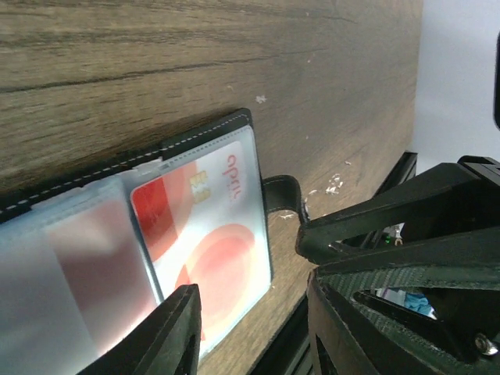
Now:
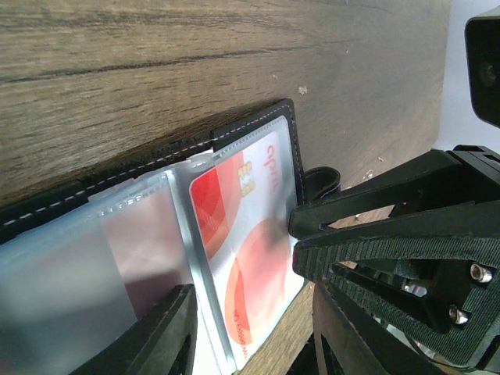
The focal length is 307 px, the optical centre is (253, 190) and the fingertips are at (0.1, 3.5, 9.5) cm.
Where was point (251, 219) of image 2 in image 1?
[206, 225]
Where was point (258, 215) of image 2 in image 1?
[214, 221]
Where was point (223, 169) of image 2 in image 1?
[170, 178]
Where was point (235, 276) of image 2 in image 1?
[187, 277]
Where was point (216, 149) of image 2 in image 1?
[165, 159]
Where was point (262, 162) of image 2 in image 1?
[221, 170]
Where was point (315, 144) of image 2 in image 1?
[275, 151]
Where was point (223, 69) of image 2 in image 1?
[173, 82]
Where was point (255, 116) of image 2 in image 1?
[207, 126]
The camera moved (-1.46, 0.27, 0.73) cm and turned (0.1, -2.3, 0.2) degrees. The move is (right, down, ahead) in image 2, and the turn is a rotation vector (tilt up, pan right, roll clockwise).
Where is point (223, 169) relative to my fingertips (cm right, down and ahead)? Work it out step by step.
Same point in image 1: (170, 178)
Lens distortion: small
With the camera's turn undone = (170, 178) rotated by (-0.1, 2.3, -0.2) degrees = (183, 179)
Shift in x = 183 - 223 = -40 px
Pixels from centre = 183 - 253 = -70 px
Depth = (focal length * move right - pixels from centre * move ahead) / shift = (307 * (-1.46) - (-70) * 0.73) / (-40) = (-448.22 - (-51.1)) / (-40) = -397.12 / (-40) = 9.9 cm
Right of the camera = (x - centre x) * depth / focal length = (223 - 253) * 9.9 / 307 = -1.0 cm
Down from the camera = (y - centre y) * depth / focal length = (169 - 190) * 9.9 / 307 = -0.7 cm
Offset = (right, down, depth) - fingertips = (-1.0, -0.7, 9.9) - (0.1, 3.5, 9.5) = (-1.1, -4.2, 0.4) cm
If I closed now, would that point be between the fingertips? no
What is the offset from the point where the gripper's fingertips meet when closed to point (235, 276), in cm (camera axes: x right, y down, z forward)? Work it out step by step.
Same point in image 1: (187, 277)
Lens distortion: small
With the camera's turn undone = (187, 277) rotated by (-0.1, 2.3, -0.2) degrees = (200, 277)
Shift in x = 200 - 235 = -35 px
Pixels from centre = 200 - 253 = -53 px
Depth = (focal length * move right - pixels from centre * move ahead) / shift = (307 * (-1.46) - (-53) * 0.73) / (-35) = (-448.22 - (-38.69)) / (-35) = -409.53 / (-35) = 11.7 cm
Right of the camera = (x - centre x) * depth / focal length = (235 - 253) * 11.7 / 307 = -0.7 cm
Down from the camera = (y - centre y) * depth / focal length = (276 - 190) * 11.7 / 307 = 3.3 cm
Offset = (right, down, depth) - fingertips = (-0.7, 3.3, 11.7) - (0.1, 3.5, 9.5) = (-0.8, -0.2, 2.2) cm
If I closed now, would that point be between the fingertips? no
